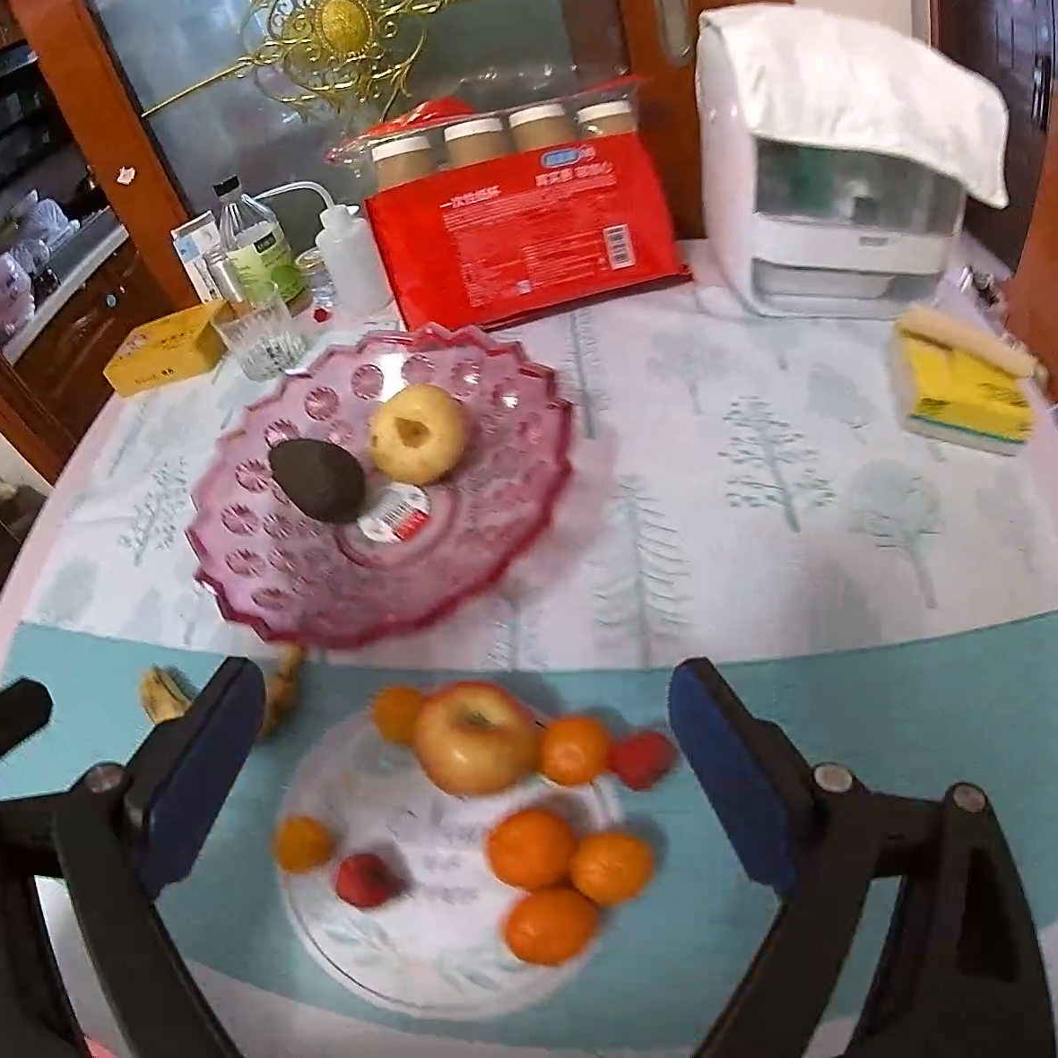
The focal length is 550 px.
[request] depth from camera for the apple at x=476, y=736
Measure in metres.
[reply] ~0.244 metres
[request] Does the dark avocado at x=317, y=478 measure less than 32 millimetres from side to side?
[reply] no
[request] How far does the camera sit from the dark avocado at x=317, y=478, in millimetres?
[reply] ~377 millimetres
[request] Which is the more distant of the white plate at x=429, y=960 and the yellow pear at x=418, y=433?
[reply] the yellow pear
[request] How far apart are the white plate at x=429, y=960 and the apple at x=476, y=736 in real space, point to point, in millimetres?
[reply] ~141 millimetres
